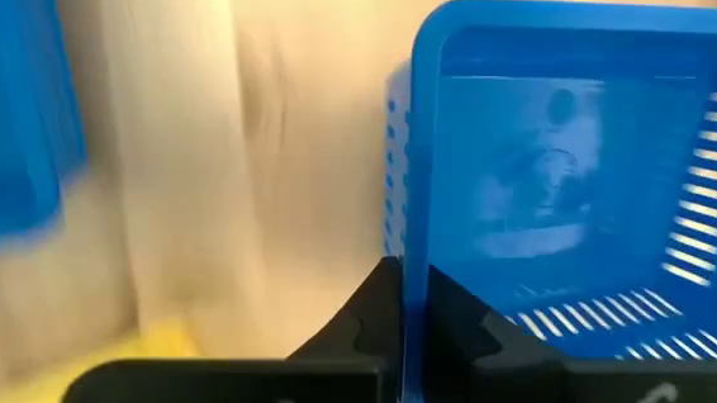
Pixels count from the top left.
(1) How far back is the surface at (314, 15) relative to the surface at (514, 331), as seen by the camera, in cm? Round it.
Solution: 8 centimeters.
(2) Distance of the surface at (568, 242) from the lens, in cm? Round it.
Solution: 17 centimeters.
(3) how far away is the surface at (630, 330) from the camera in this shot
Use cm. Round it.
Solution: 16 centimeters.
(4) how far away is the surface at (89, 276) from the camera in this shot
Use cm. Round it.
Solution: 15 centimeters.
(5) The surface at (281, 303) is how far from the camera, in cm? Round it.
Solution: 16 centimeters.
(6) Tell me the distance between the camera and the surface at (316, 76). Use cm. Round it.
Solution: 15 centimeters.
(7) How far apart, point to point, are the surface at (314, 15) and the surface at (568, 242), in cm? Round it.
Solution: 13 centimeters.
